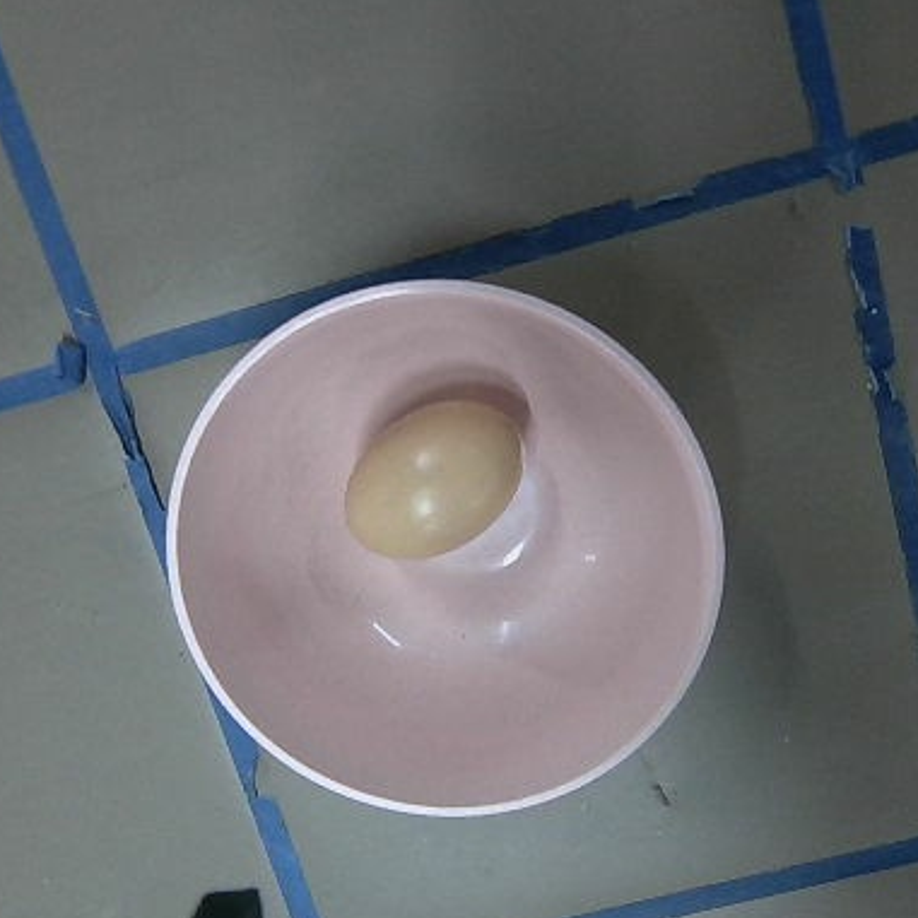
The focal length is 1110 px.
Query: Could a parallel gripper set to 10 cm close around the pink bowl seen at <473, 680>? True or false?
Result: False
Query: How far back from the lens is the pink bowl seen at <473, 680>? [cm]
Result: It's 35.6 cm away.
